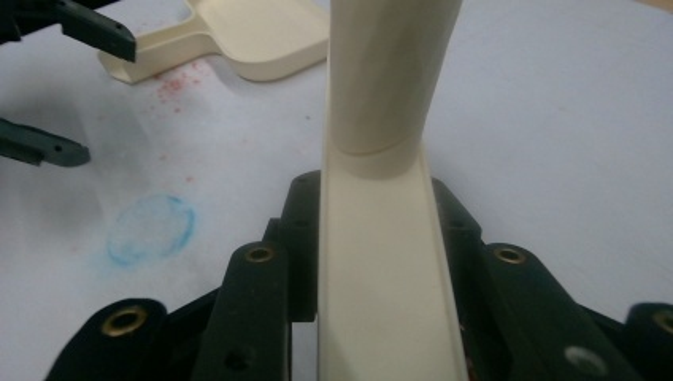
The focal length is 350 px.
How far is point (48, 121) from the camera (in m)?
0.25
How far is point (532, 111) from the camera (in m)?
0.22
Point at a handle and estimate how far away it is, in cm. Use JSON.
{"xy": [169, 46], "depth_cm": 26.5}
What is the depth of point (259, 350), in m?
0.05
